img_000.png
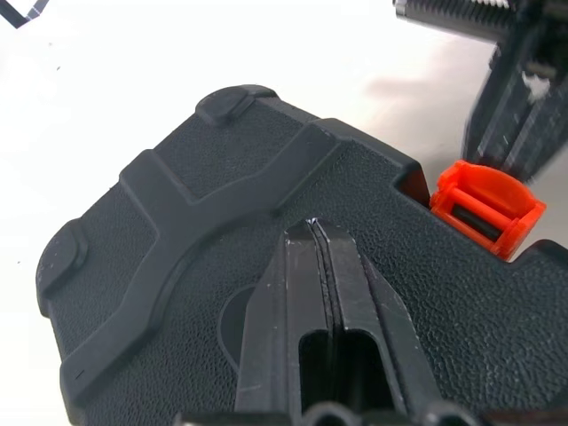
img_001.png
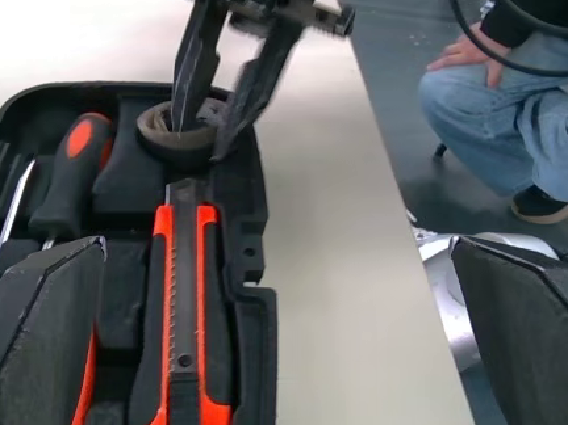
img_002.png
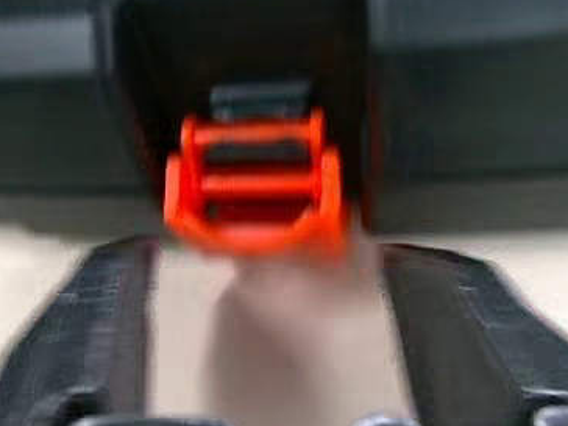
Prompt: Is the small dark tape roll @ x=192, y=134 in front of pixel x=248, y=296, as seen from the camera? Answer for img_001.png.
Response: no

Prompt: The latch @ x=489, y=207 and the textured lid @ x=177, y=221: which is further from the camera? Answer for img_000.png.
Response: The textured lid, by depth.

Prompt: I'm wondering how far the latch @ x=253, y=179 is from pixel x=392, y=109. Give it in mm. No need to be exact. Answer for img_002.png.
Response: They're about 25 millimeters apart.

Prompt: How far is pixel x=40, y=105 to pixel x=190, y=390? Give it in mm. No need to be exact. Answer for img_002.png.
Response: 62 millimeters or so.

